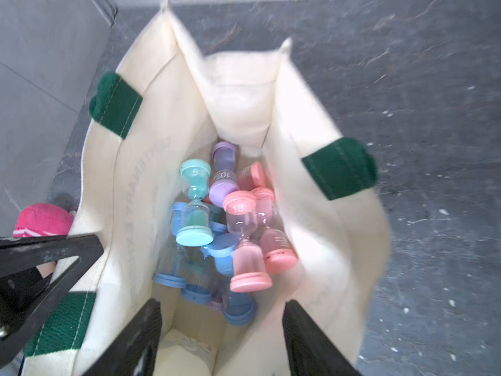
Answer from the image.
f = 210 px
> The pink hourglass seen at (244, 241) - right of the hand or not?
Yes.
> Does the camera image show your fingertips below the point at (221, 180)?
Yes.
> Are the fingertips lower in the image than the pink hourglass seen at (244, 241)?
Yes.
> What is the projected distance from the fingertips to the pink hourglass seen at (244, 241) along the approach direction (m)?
0.131
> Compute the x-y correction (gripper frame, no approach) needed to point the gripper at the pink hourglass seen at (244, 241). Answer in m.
right 0.019; down 0.073
